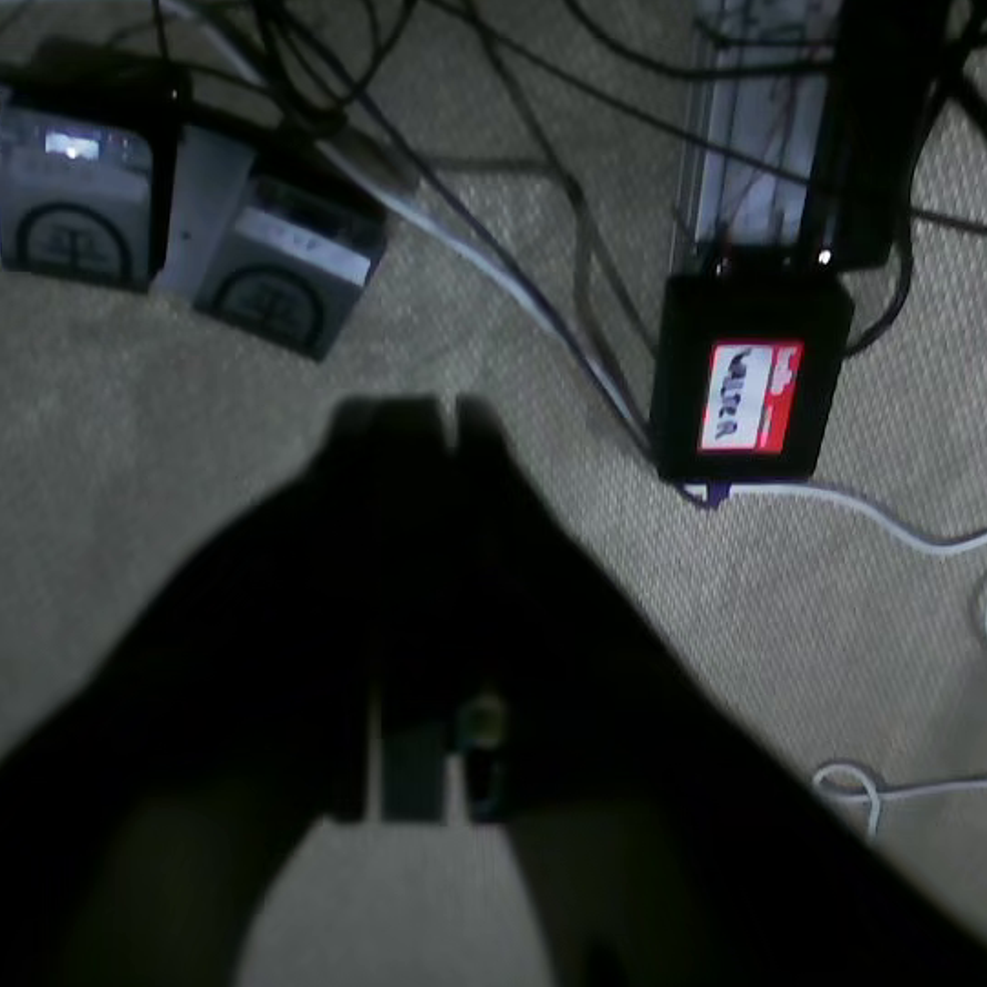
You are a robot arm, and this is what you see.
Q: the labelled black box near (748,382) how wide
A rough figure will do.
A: around 10 centimetres
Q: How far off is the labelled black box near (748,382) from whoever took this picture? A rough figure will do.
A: around 58 centimetres
